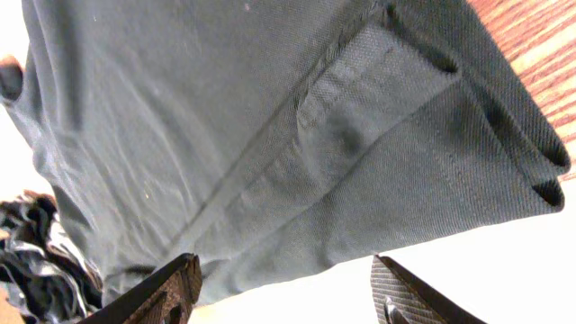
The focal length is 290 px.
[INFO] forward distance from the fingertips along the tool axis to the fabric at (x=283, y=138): 3.1 inches
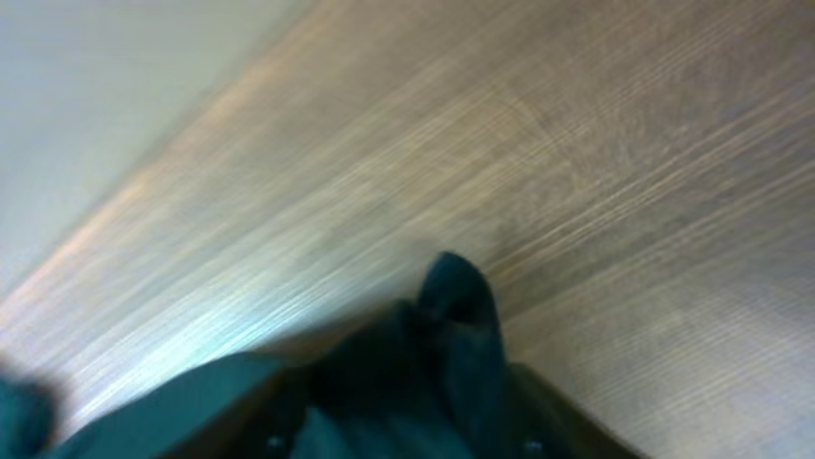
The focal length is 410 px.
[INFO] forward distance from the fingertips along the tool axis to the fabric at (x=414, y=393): 3.4 inches
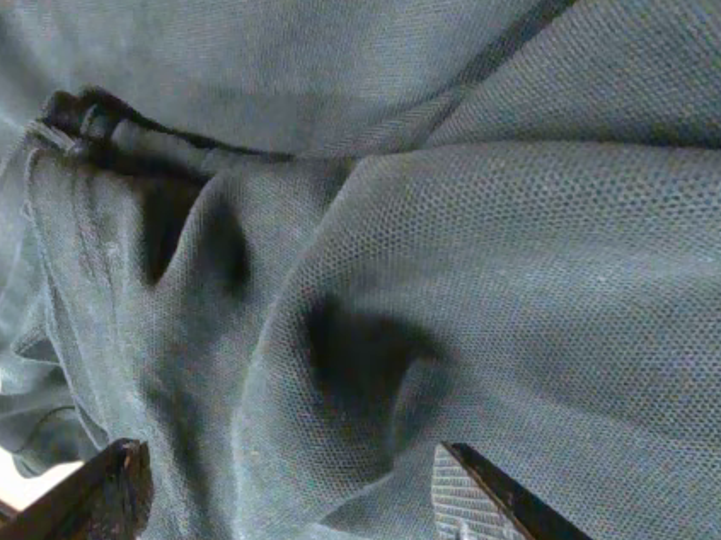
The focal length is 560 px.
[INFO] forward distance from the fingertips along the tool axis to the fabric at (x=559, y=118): 1.8 inches
